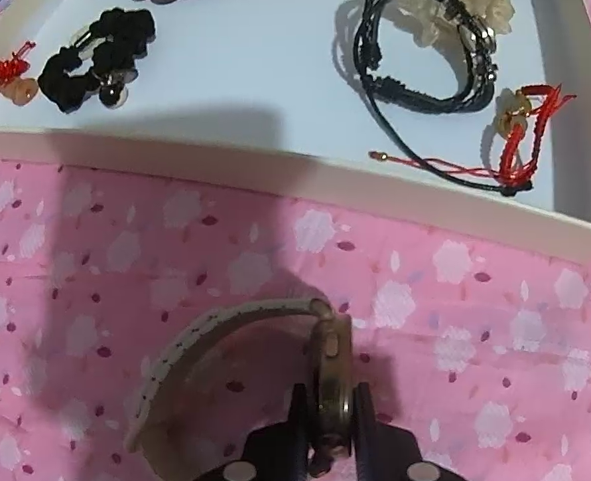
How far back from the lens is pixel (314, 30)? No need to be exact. Estimated at 7 in.
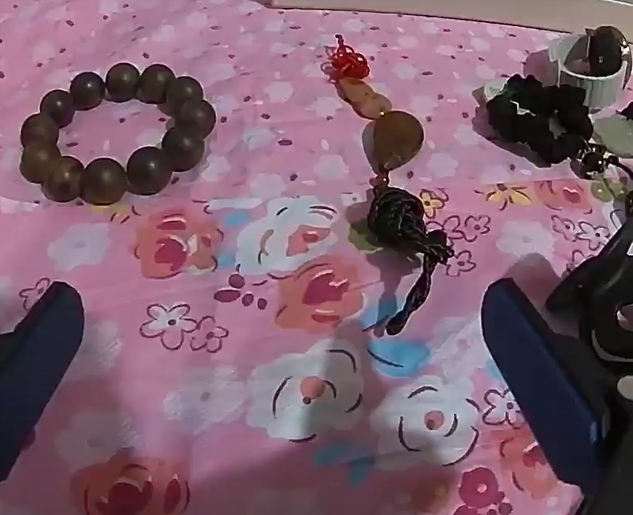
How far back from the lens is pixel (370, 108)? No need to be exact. Estimated at 9 in.
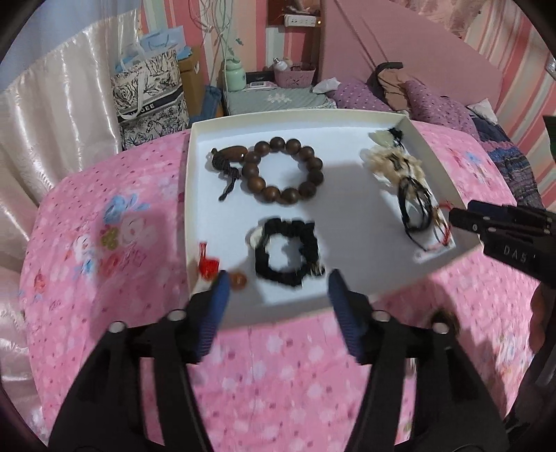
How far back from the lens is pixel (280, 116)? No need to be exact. Estimated at 10 in.
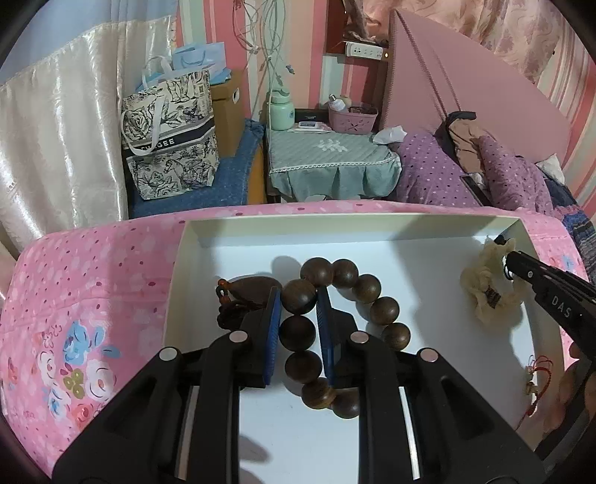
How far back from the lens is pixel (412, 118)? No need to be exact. Estimated at 30 in.
